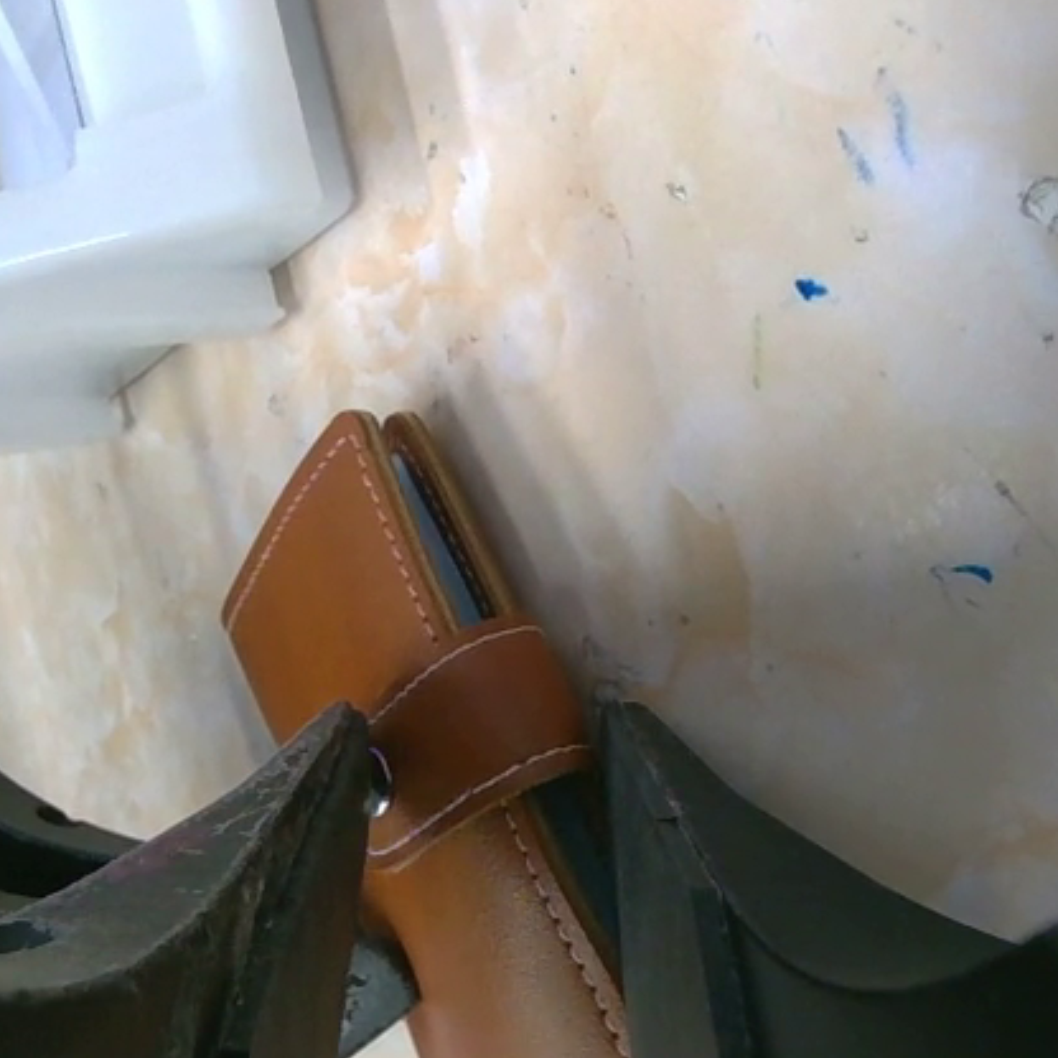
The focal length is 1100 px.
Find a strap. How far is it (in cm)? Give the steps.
Pixel: (479, 728)
Opposite edges: (415, 672), (490, 808)
Size in the image = sqrt((490 - 415)^2 + (808 - 672)^2) = 155 px
Real size ≈ 2.1 cm
Depth = focal length * real size / size in the image = 1100 * 2.1 / 155 = 14.9 cm
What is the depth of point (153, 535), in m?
0.272
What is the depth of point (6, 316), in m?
0.158
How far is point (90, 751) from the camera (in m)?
0.352
